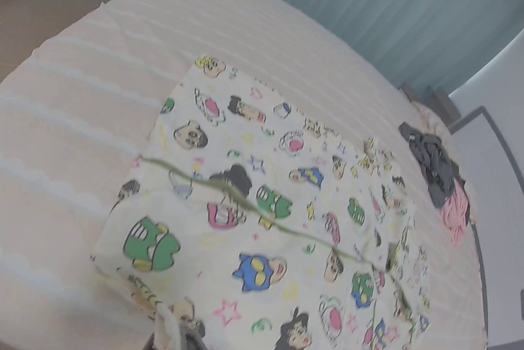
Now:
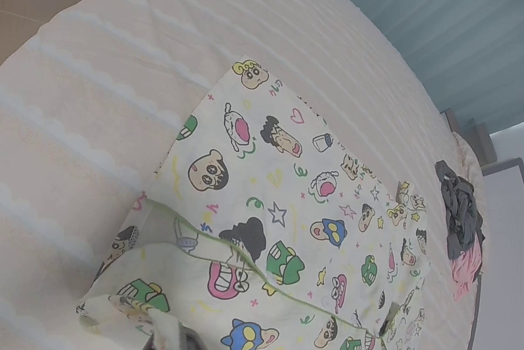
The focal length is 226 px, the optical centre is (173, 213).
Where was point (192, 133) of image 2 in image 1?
[171, 110]
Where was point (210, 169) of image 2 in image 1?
[191, 134]
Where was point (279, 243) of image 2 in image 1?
[264, 187]
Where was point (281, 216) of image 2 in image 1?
[260, 165]
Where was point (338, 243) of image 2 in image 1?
[318, 184]
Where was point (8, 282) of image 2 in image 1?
[22, 239]
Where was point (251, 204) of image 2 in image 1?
[232, 155]
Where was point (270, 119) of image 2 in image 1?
[233, 98]
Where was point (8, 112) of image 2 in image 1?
[15, 108]
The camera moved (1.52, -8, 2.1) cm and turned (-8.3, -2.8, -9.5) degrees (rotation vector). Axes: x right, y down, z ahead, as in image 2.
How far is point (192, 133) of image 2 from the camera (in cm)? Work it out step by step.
In image 1: (171, 110)
Lens distortion: too large to triangulate
Depth by eye ≈ 22.1 cm
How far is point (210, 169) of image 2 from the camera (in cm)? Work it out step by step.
In image 1: (191, 134)
Lens distortion: small
Corrected for the turn = (191, 134) rotated by (8.3, 2.8, 9.5) degrees = (220, 100)
Parallax in y = 100 − 169 = -69 px
Pixels from centre = 100 − 213 = -113 px
Depth = (focal length × move down − pixels from centre × move ahead) / parallax = (226 × (-8) − (-113) × 2.1) / (-69) = (-1808 − (-237.3)) / (-69) = -1570.7 / (-69) = 22.8 cm
